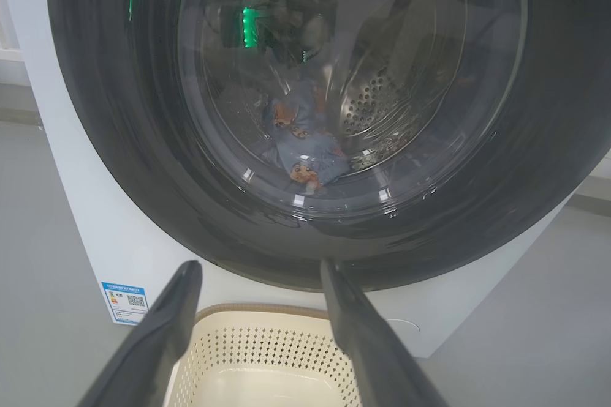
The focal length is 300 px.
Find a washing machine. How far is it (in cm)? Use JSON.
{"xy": [375, 133], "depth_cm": 36.5}
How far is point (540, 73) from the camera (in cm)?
23.0
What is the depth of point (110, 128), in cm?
26.6
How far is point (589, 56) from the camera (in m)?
0.210
